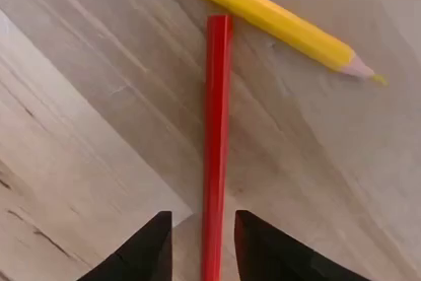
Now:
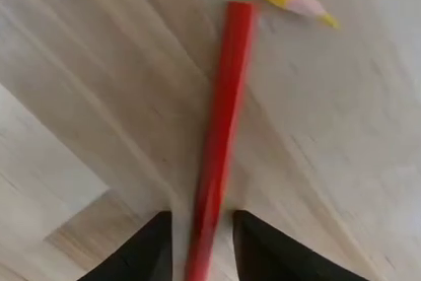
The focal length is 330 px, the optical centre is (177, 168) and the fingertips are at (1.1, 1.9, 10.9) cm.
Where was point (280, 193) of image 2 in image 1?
[340, 220]
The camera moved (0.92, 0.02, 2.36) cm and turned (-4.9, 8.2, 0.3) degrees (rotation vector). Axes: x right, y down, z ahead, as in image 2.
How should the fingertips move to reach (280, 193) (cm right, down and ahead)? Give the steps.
Same point in image 1: (340, 220)
Lens distortion: small
With the camera's turn undone = (340, 220) rotated by (4.9, -8.2, -0.3) degrees = (284, 189)
Disparity in x = 284 - 280 = 4 px, too small to triangulate
Depth by eye ≈ 10.3 cm
Right of the camera = (x - centre x) * depth / focal length = (280 - 177) * 10.3 / 330 = 3.2 cm
Down from the camera = (y - centre y) * depth / focal length = (193 - 168) * 10.3 / 330 = 0.8 cm
Offset = (right, down, depth) - fingertips = (3.2, 0.8, 10.3) - (1.1, 1.9, 10.9) = (2.1, -1.1, -0.6) cm
Between the fingers? maybe
